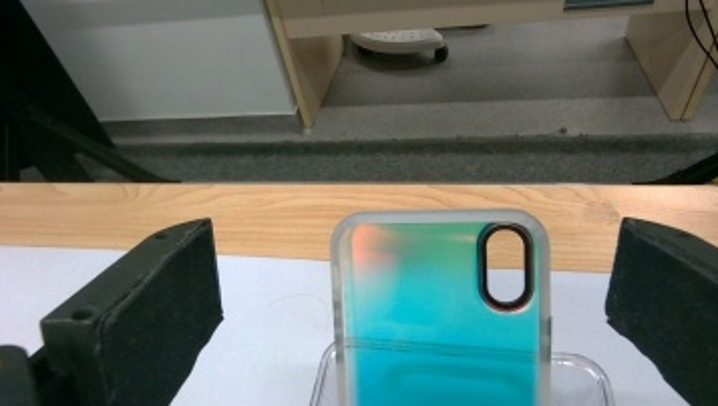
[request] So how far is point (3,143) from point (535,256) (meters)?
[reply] 1.61 meters
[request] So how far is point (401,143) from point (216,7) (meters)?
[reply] 0.68 meters
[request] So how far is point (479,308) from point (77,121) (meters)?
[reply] 1.60 meters
